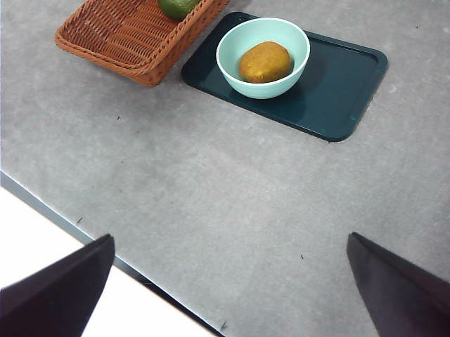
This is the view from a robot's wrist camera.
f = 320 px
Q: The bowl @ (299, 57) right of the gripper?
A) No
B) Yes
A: B)
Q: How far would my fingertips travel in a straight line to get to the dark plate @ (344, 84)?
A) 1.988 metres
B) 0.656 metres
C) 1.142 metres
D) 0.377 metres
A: D)
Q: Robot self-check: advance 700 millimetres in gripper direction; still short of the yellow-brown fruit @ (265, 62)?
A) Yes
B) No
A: B)
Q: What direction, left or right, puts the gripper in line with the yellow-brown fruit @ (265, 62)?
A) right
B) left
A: A)
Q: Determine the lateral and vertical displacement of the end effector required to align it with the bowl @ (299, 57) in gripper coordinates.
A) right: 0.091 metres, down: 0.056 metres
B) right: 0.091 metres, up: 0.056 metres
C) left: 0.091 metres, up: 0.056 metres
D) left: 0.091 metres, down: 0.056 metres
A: B)
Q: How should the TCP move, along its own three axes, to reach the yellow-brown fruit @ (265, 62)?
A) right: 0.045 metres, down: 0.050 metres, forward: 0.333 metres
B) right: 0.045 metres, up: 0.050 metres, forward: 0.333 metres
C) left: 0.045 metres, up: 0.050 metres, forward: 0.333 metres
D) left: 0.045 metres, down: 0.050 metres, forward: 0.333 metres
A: B)
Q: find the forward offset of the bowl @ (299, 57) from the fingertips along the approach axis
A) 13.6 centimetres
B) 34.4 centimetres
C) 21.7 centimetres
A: B)
